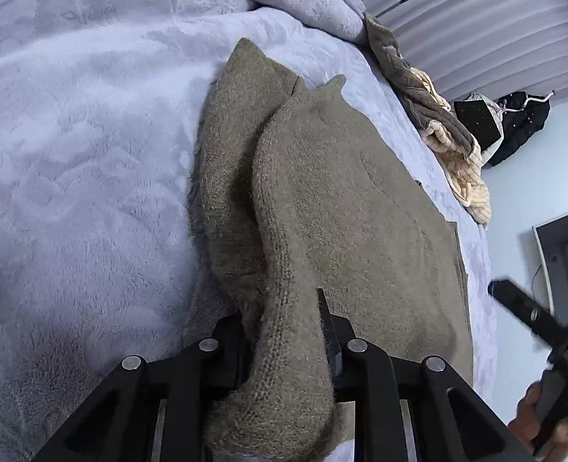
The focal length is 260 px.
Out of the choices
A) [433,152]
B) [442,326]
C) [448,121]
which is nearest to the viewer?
[442,326]

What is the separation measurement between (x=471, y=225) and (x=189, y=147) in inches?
32.62

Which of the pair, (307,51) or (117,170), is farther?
(307,51)

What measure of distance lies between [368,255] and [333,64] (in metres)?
0.249

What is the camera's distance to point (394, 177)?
25.5 centimetres

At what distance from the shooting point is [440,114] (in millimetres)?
447

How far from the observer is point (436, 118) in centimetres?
45.0

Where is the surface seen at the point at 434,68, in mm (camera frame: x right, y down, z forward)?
(1017, -1096, 1266)

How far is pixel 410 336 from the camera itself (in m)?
0.169

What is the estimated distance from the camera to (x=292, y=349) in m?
0.068

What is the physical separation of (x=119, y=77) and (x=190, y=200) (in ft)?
0.256

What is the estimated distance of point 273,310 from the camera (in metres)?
0.077

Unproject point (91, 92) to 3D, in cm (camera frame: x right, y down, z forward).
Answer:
(-8.9, -6.4, 8.1)

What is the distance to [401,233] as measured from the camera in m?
0.219

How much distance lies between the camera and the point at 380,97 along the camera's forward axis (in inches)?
14.63

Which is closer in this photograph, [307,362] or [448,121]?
[307,362]

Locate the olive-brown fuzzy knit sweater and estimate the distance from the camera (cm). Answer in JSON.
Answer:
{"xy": [348, 212], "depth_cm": 17.1}

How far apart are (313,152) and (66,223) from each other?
14.6 centimetres
